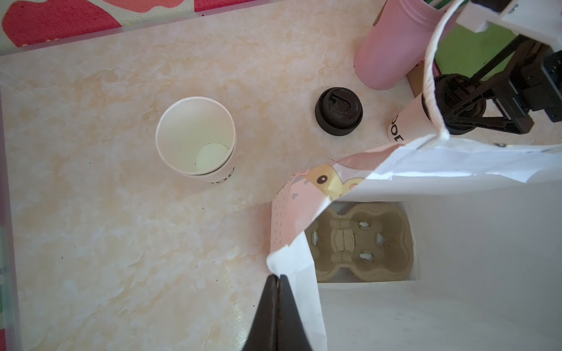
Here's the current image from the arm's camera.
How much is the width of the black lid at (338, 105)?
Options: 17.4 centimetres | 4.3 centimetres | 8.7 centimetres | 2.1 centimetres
8.7 centimetres
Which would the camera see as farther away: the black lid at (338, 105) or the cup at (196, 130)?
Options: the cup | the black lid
the black lid
